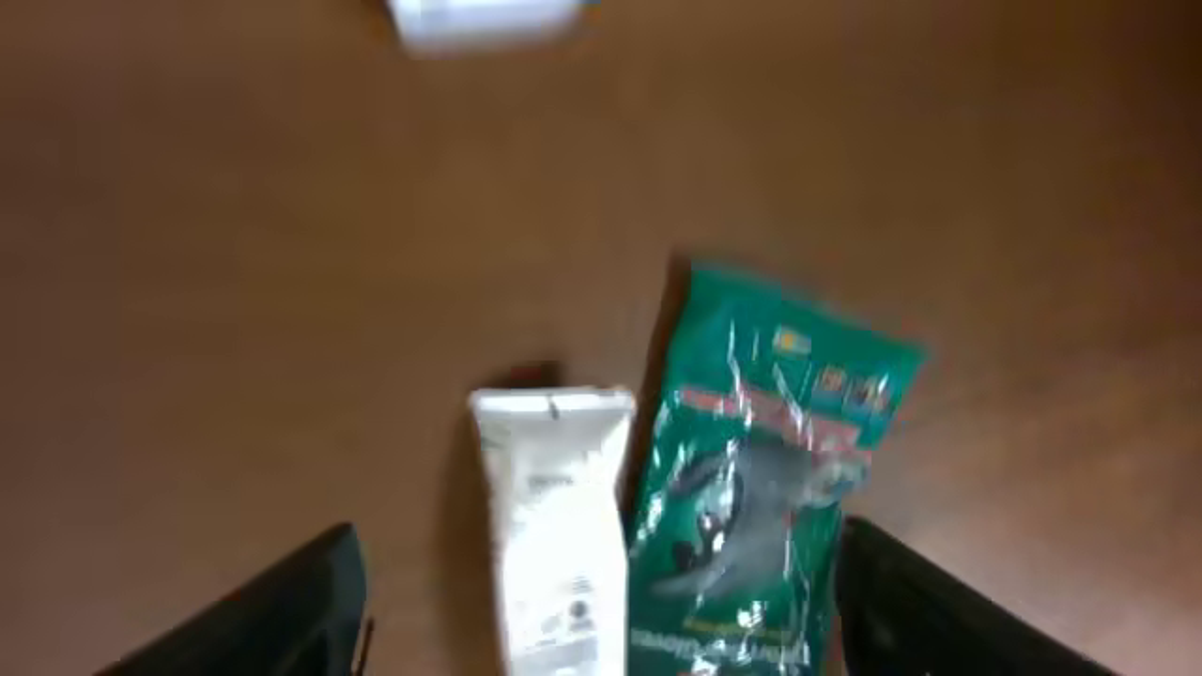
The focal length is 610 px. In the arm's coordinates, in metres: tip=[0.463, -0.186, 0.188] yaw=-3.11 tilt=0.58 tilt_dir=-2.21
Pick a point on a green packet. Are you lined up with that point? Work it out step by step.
Green packet: pixel (785, 382)
Spot straight below the gripper: (433, 405)
Offset right in the picture ≈ 0.176 m
Offset up in the picture ≈ 0.009 m
Picture right, in the arm's axes = (cos(yaw), sin(yaw)) = (cos(-3.11), sin(-3.11)) = (-1.000, -0.032)
Picture up, in the arm's axes = (-sin(yaw), cos(yaw)) = (0.032, -1.000)
Move = offset right · picture right + offset up · picture up = 0.176 · (-1.000, -0.032) + 0.009 · (0.032, -1.000) = (-0.176, -0.015) m
Target = tip + move = (0.463, -0.186) + (-0.176, -0.015) = (0.287, -0.201) m
Distance to move = √((-0.176)² + (-0.015)²) = 0.177 m
Lined up (within 0.02 m)? 0.177 ≥ 0.02, so no
